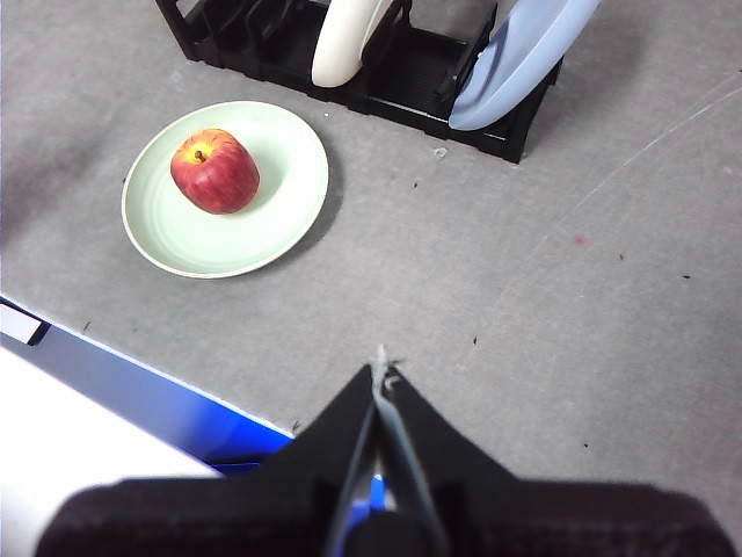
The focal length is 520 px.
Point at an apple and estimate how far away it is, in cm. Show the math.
Position in the image: (212, 168)
Opposite edges: (190, 199), (242, 146)
Size in pixels = √((242 - 190)² + (199 - 146)²) = 74 px
Actual size ≈ 6.5 cm
Depth = focal length · actual size / size in pixels = 520 · 6.5 / 74 = 45.7 cm
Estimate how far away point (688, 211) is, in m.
0.467
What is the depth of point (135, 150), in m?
0.553
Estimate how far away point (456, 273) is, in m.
0.465
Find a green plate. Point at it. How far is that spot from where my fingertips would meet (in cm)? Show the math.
Where the fingertips would meet: at (379, 377), depth ≈ 13.4 cm
Green plate: at (187, 240), depth ≈ 49.4 cm
Ahead = object depth - fingertip depth = 49.4 - 13.4 = 36.0 cm
Right of the fingertips ≈ -18.2 cm
Down from the fingertips ≈ -6.0 cm
Distance = √(ahead² + right² + down²) = √(36.0² + (-18.2)² + (-6.0)²) = 40.8 cm
